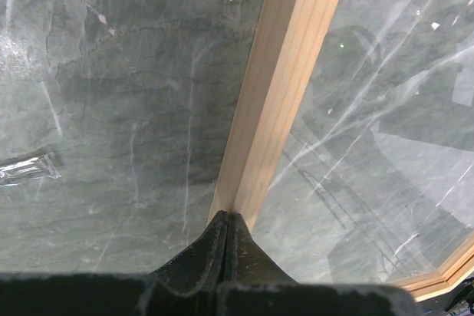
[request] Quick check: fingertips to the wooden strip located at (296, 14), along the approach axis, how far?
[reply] Close to 2.5 cm.
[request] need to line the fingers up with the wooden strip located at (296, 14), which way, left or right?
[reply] Right!
